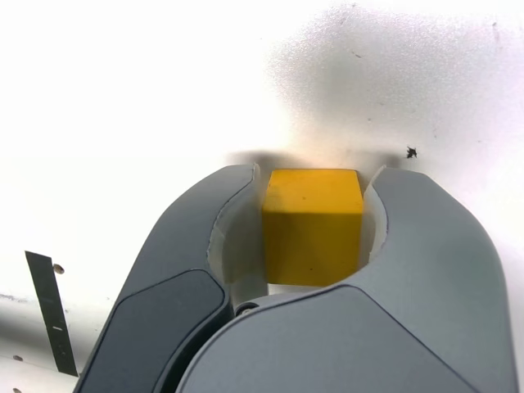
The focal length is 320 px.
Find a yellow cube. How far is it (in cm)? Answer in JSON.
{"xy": [312, 208], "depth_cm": 12.1}
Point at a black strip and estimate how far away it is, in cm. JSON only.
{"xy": [41, 265], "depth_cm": 22.7}
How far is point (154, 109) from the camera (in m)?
0.15
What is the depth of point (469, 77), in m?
0.13
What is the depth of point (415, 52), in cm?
12.5
